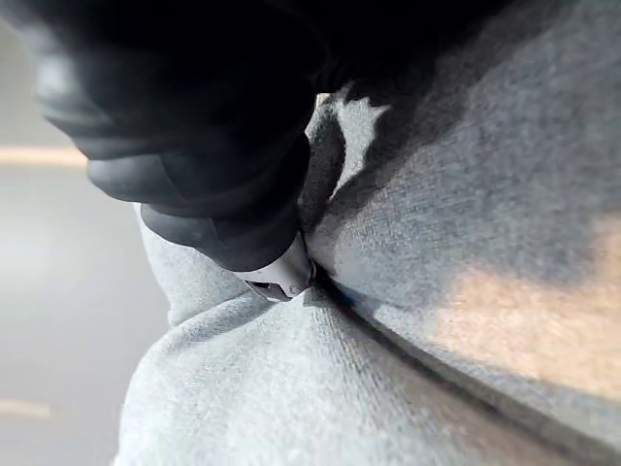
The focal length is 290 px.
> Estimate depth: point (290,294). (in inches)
4.1 inches or so.
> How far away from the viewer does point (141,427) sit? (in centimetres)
I'd say 10.5 centimetres.
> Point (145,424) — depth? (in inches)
Close to 4.1 inches.
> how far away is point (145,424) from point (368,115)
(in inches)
Looks like 4.9 inches.
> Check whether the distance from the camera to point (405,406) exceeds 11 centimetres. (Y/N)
N
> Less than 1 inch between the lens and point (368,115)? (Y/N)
N
